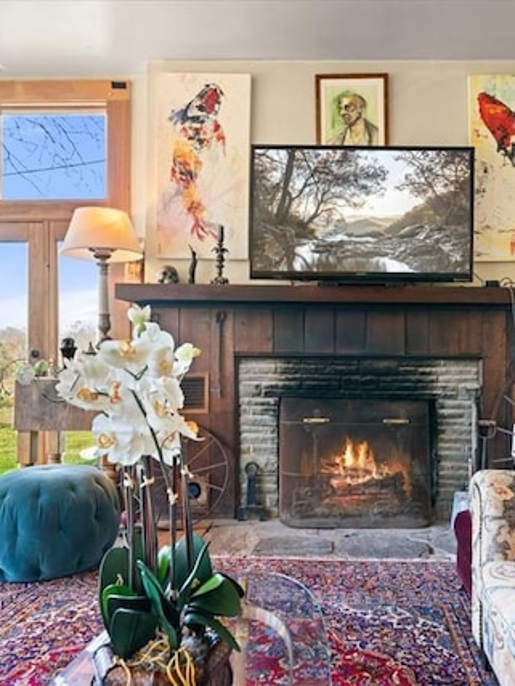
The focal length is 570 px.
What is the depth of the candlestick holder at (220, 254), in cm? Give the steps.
Opposite edges: (220, 224), (220, 284)
Real span: about 35.2 cm
Span in the image = 284 - 224 = 60 px
Distance from the camera = focal length * real span / span in the image = 570 * 35.2 / 60 = 334.4 cm
